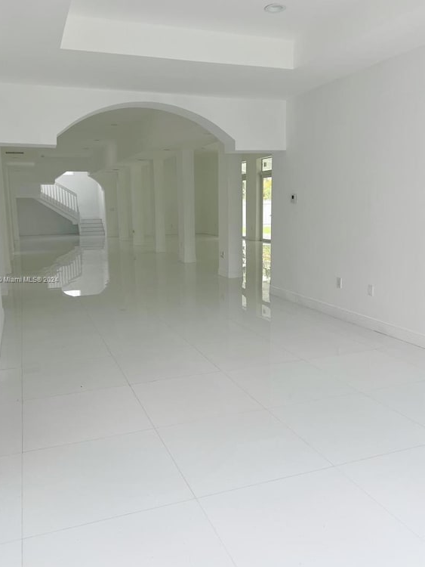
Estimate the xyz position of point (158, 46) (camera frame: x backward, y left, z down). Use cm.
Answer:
(-440, 50, -223)

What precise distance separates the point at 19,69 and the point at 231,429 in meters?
4.03

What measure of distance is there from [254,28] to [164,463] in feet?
13.2

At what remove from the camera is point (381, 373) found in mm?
3898

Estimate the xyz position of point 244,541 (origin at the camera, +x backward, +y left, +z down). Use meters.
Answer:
(-1.99, -0.14, 1.08)

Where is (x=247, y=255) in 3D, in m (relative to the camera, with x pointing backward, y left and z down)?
(-12.09, -0.91, -0.71)

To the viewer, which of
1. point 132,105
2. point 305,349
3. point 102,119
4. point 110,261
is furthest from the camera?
point 110,261

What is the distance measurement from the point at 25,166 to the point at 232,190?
10916mm

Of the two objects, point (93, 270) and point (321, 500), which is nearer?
point (321, 500)

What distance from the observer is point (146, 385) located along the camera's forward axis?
3.69 m

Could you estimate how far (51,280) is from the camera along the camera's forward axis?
8.99 metres

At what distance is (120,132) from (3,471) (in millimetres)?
10665

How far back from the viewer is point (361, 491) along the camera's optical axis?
2.33 meters

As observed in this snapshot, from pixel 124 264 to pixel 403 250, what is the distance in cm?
751

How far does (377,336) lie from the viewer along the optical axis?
4.91 meters

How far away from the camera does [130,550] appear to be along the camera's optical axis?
6.36ft

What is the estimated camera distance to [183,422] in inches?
120

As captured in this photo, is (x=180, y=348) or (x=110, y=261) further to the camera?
(x=110, y=261)

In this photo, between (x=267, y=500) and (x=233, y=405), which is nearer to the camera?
(x=267, y=500)

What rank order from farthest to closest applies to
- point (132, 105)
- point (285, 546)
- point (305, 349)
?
point (132, 105), point (305, 349), point (285, 546)

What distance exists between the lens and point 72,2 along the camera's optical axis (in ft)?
12.6

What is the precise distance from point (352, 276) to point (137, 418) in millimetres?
3253

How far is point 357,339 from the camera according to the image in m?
4.86
